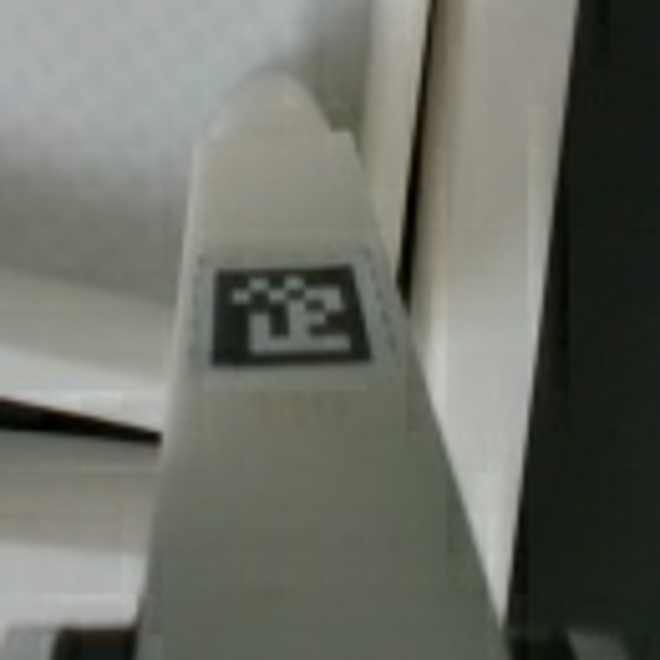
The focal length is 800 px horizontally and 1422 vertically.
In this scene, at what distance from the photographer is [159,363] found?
187 millimetres

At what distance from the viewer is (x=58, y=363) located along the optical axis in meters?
0.180

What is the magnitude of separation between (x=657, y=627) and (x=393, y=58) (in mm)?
122

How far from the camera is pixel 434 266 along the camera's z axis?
0.170 metres

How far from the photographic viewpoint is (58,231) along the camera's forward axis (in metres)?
0.187

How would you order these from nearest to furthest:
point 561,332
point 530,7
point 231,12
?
1. point 530,7
2. point 231,12
3. point 561,332

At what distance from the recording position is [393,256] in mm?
172

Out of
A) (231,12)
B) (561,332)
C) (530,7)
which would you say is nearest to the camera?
(530,7)

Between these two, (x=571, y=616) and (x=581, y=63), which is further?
(x=571, y=616)

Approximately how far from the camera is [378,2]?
17.5 centimetres

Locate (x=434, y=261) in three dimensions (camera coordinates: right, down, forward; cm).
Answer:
(2.2, -0.8, 17.0)

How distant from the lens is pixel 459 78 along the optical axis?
0.161 meters

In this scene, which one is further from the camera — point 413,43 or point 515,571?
point 515,571

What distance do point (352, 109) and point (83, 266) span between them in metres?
0.068

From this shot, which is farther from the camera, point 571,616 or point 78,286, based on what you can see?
point 571,616

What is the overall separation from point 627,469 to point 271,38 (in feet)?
0.361

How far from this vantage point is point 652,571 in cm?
22.1

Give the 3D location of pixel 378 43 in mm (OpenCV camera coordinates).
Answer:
(10, -35, 171)

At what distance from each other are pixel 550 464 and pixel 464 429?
0.044 metres

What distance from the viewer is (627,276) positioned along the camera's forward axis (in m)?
0.202

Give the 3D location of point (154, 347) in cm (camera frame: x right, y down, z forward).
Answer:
(-4.2, 0.2, 18.8)

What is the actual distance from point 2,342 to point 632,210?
149mm

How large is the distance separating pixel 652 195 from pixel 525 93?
0.053m
